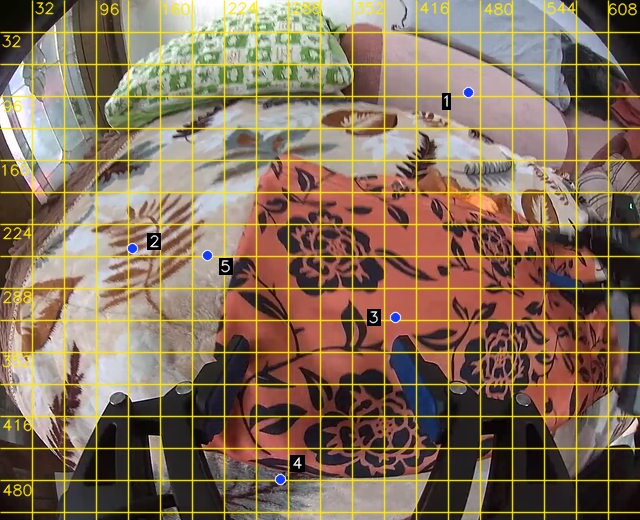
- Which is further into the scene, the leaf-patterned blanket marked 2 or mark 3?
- the leaf-patterned blanket marked 2
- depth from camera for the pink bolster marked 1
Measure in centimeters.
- 38.9 cm
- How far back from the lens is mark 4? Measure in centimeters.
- 11.2 cm
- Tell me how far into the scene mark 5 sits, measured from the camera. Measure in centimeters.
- 19.7 cm
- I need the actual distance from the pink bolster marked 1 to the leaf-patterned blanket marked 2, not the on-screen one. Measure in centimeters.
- 71.8 cm
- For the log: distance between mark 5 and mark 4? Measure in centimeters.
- 18.3 cm
